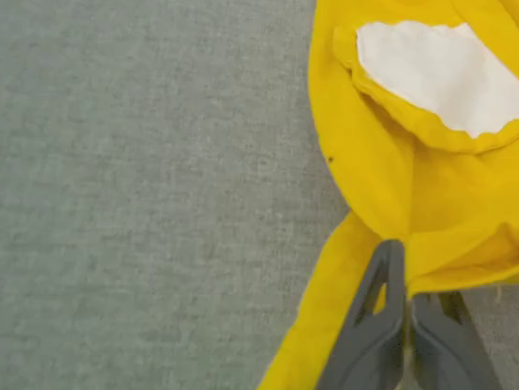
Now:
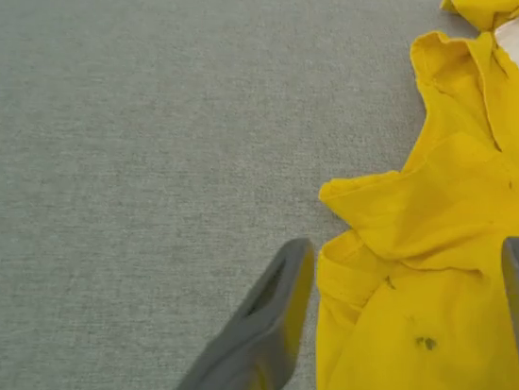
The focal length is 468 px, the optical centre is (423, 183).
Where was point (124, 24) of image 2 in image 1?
out of view
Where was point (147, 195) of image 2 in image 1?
[44, 193]
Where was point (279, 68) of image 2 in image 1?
[257, 2]
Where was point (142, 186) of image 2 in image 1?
[37, 176]
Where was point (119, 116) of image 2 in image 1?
[10, 52]
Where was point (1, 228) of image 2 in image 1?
out of view
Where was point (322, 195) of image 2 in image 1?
moved
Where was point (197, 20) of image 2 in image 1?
out of view
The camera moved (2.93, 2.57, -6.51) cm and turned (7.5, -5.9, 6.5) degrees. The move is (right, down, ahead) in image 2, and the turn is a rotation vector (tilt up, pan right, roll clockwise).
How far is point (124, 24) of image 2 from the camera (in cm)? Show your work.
Match in image 1: out of view, so can't triangulate
Depth by eye ≈ 28.9 cm
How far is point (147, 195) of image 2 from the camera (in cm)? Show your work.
Match in image 1: (44, 193)
Lens distortion: too large to triangulate
Depth by eye ≈ 19.9 cm
